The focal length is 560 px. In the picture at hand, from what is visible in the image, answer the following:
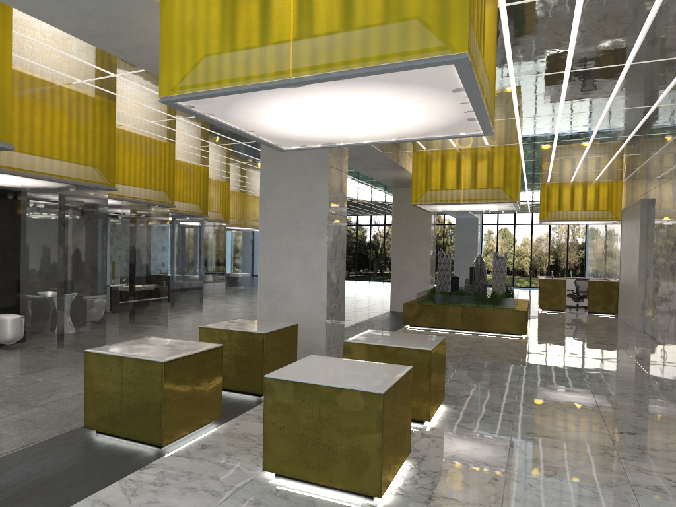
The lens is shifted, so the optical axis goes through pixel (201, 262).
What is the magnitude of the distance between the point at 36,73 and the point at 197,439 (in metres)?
7.64

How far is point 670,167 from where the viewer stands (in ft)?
53.0

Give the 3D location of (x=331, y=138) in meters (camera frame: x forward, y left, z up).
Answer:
(8.05, -1.86, 1.77)

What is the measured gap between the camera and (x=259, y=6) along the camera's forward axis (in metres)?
5.53

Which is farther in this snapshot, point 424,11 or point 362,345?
point 362,345

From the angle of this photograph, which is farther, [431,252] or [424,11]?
[431,252]

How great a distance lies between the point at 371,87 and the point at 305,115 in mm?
1283

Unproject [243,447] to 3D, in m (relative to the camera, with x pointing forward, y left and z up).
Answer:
(7.23, -0.54, -2.37)

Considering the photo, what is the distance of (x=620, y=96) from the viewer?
38.7 feet

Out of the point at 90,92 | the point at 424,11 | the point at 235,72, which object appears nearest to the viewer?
the point at 424,11

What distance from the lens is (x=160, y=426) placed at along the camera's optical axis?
691 cm

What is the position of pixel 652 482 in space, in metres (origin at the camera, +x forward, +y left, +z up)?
(6.35, -5.08, -2.48)

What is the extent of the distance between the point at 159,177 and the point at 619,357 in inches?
521

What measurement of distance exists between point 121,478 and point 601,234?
35.9 m

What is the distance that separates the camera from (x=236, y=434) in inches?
304

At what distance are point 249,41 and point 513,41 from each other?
5673 mm

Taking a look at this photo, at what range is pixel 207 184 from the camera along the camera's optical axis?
906 inches

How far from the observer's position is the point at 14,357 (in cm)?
1276

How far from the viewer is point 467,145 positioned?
685 inches

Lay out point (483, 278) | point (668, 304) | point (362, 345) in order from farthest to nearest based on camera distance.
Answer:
point (483, 278) > point (668, 304) > point (362, 345)

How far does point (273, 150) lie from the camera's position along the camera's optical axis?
12649mm

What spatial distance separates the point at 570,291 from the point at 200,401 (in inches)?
1088

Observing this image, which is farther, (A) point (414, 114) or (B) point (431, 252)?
(B) point (431, 252)
